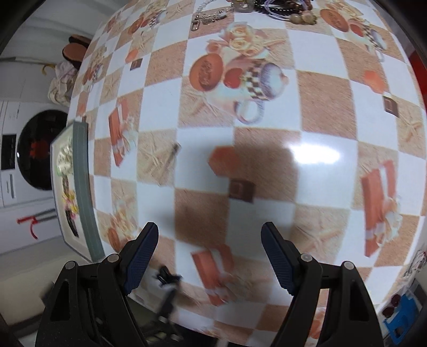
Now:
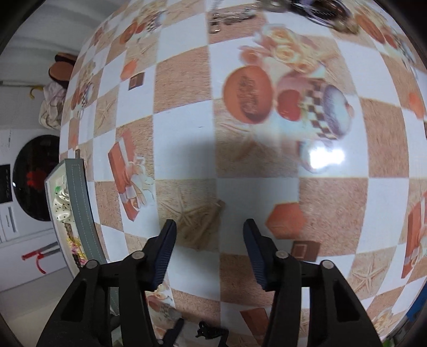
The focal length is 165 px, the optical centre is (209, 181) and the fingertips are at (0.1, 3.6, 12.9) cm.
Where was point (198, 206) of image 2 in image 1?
[163, 149]
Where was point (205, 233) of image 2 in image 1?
[166, 171]
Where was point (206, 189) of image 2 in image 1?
[169, 136]
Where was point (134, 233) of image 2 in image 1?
[118, 177]
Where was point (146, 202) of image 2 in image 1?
[130, 149]
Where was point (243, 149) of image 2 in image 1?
[197, 108]
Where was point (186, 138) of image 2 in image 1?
[161, 102]
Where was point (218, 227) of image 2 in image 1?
[174, 165]
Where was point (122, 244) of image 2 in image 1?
[108, 191]
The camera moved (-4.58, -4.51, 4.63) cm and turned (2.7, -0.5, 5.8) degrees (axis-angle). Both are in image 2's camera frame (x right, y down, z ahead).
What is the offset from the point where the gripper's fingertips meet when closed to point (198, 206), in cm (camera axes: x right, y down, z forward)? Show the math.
Same point in image 1: (163, 149)
Lens distortion: small
Without the rotation = (163, 149) rotated by (-2.7, 0.5, -5.8) degrees = (162, 162)
Parallax in y = 162 - 206 = -44 px
Pixels from centre = 162 - 181 = -19 px
Depth = (focal length · move down - pixels from centre · move ahead) / parallax = (165 · (-4.51) - (-19) · 4.63) / (-44) = (-744.15 - (-87.97)) / (-44) = -656.18 / (-44) = 14.9 cm
Right of the camera = (x - centre x) · depth / focal length = (198 - 209) · 14.9 / 165 = -1.0 cm
Down from the camera = (y - centre y) · depth / focal length = (206 - 181) · 14.9 / 165 = 2.3 cm
From the fingertips = (right, down, depth) - fingertips = (-1.0, 2.3, 14.9) - (0.1, 3.6, 12.9) = (-1.1, -1.3, 2.0) cm
Would the fingertips close on that exact spot? no
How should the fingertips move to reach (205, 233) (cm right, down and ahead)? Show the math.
Same point in image 1: (166, 171)
Lens distortion: small
Without the rotation = (166, 171) rotated by (-2.7, 0.5, -5.8) degrees = (167, 183)
Parallax in y = 183 - 233 = -50 px
Pixels from centre = 183 - 181 = 2 px
Depth = (focal length · move down - pixels from centre · move ahead) / parallax = (165 · (-4.51) - 2 · 4.63) / (-50) = (-744.15 - 9.26) / (-50) = -753.41 / (-50) = 15.1 cm
Right of the camera ≈ -0.3 cm
Down from the camera ≈ 4.9 cm
From the fingertips = (right, down, depth) - fingertips = (-0.3, 4.9, 15.1) - (0.1, 3.6, 12.9) = (-0.4, 1.3, 2.2) cm
Would the fingertips close on that exact spot? no
